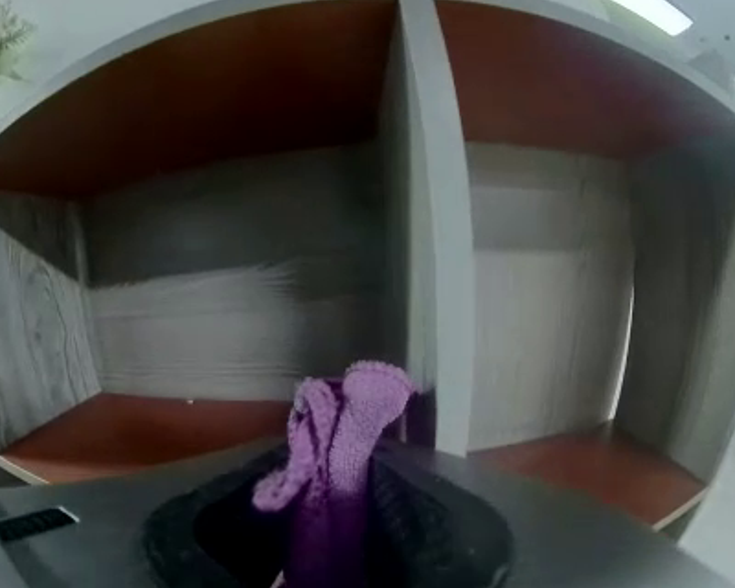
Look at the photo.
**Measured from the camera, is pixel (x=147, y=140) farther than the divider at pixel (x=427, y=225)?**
Yes

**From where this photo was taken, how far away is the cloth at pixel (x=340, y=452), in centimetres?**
Roughly 8.6 centimetres.

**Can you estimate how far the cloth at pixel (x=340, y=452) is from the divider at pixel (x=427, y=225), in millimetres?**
My estimate is 80 millimetres.

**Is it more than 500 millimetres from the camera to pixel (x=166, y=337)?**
No

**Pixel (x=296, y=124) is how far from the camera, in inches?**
6.3 inches.

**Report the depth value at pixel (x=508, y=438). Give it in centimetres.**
Roughly 23.4 centimetres.

